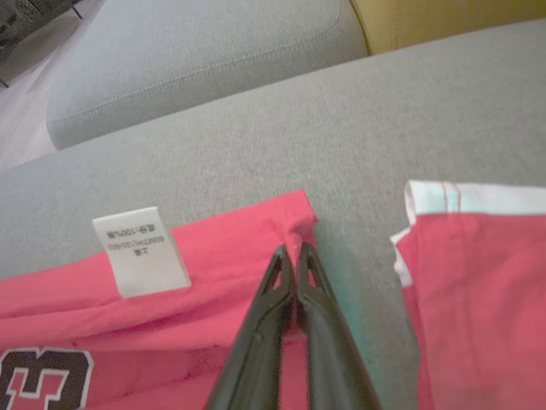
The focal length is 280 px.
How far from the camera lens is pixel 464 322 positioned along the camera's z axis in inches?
3.33

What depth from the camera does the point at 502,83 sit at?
196mm

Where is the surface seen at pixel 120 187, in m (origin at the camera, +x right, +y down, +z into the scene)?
(-0.128, -0.014, 0.244)

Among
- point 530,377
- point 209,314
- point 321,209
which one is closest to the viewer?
point 530,377

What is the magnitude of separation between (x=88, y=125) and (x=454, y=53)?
0.504 metres

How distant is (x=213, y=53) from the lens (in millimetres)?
419

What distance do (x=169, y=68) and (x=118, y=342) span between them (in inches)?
15.91

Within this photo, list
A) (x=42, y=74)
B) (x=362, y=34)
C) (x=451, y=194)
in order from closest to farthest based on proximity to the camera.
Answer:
(x=451, y=194) < (x=362, y=34) < (x=42, y=74)

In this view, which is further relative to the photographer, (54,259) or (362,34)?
(362,34)

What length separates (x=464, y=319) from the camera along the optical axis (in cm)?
8.5

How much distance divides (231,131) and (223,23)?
284mm

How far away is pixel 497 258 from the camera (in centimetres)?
9.1

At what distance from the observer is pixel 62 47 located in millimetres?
1844

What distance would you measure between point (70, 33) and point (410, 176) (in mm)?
2524

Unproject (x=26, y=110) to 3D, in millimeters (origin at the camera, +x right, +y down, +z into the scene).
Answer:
(-1234, -473, 1474)

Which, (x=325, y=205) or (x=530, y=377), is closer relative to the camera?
(x=530, y=377)

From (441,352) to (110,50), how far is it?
60.8 cm

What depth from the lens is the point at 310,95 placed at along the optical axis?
0.248 meters

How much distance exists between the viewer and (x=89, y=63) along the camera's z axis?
0.500m

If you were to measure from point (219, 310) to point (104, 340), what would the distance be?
64 millimetres

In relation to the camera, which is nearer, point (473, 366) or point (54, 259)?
point (473, 366)

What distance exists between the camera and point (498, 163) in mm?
156

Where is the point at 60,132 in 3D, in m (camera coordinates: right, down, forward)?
(-0.348, -0.117, 0.483)
